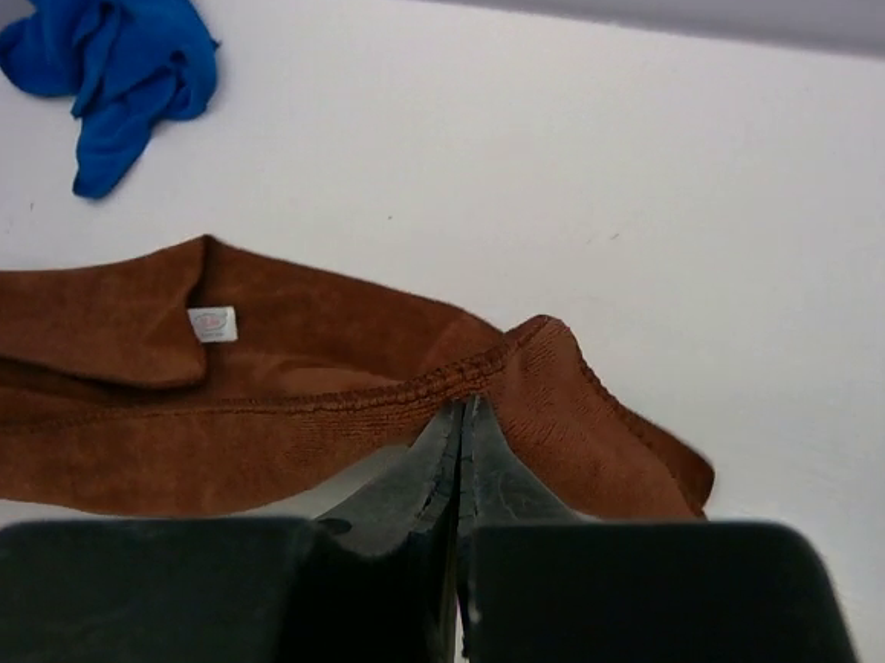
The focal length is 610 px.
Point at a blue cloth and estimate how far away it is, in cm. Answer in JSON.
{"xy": [115, 37], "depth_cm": 52.3}
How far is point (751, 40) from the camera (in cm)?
46.4
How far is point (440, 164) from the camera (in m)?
0.47
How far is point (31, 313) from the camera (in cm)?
42.6
